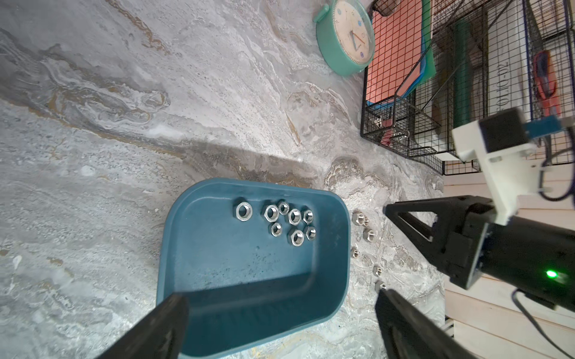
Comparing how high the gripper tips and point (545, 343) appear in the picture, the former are higher.
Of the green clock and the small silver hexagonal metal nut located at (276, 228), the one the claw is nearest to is the small silver hexagonal metal nut.
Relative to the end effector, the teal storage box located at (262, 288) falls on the left.
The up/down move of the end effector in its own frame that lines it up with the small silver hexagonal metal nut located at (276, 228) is 4.2 inches down.
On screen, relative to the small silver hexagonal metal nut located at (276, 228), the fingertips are lower.
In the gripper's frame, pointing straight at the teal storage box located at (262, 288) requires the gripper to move down.
